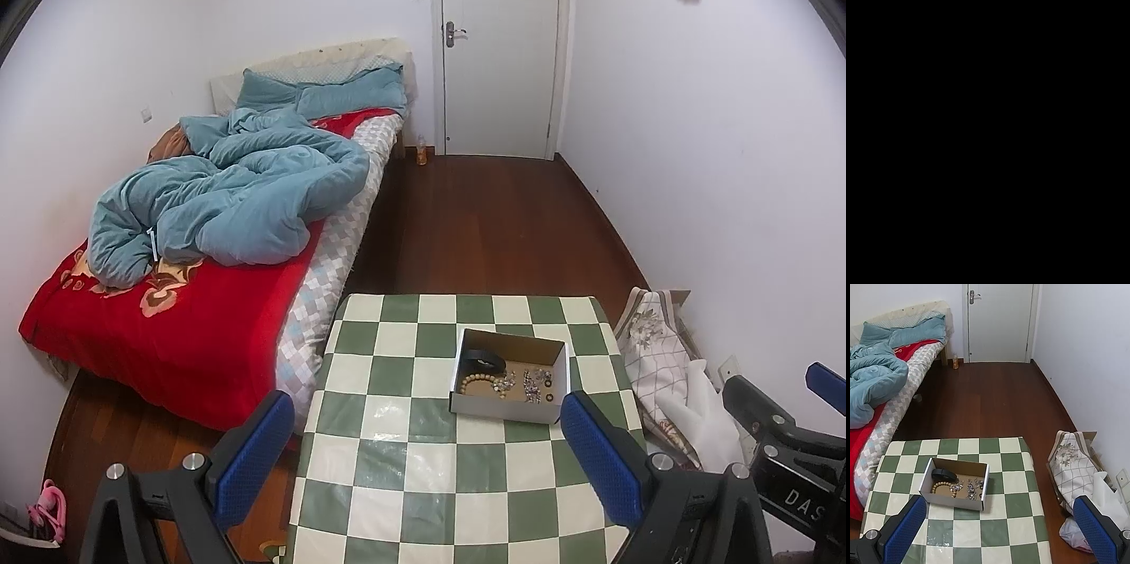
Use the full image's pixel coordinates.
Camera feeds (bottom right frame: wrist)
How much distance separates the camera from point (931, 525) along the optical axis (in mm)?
419

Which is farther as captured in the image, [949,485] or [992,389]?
[992,389]

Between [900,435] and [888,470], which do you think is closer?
[888,470]

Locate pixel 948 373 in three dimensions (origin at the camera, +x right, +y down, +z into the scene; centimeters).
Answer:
(-53.0, -64.7, 215.3)

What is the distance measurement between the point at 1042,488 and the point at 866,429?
3.325 ft

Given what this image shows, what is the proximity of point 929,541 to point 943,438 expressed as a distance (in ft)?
3.156

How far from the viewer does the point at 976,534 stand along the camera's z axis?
0.406m

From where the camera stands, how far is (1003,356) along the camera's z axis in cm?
238.3

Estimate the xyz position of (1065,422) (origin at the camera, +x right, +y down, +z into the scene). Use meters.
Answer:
(0.654, -0.023, 1.455)

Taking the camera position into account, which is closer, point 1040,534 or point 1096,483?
point 1040,534

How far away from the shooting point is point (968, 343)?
2.222 metres

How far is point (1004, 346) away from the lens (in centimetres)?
228.0

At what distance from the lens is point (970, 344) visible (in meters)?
2.227

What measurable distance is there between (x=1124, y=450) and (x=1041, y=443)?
63.9cm

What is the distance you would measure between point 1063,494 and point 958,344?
2190 mm

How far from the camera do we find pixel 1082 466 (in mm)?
846

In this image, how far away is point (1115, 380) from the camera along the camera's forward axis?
0.784 m
